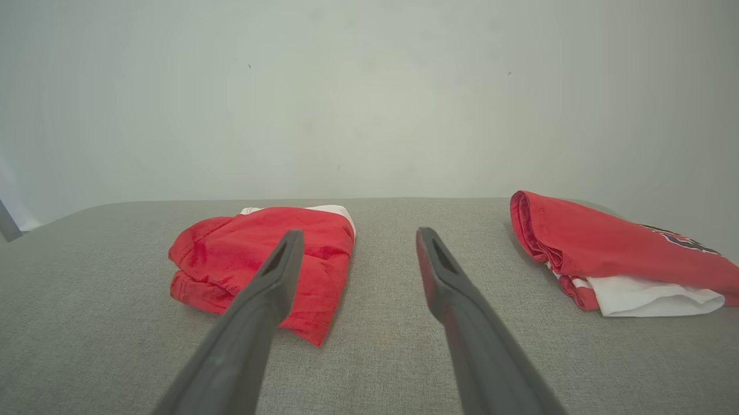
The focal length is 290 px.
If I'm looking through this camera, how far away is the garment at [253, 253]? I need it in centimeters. Approximately 25.7 centimeters.
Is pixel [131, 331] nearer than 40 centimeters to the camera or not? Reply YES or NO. YES
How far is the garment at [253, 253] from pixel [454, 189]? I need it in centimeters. I'd say 53.4 centimeters.
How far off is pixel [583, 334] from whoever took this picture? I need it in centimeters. I'd say 22.8 centimeters.
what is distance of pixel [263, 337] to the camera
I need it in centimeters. About 7.0 centimeters from the camera.
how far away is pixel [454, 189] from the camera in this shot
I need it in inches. Roughly 27.0 inches.
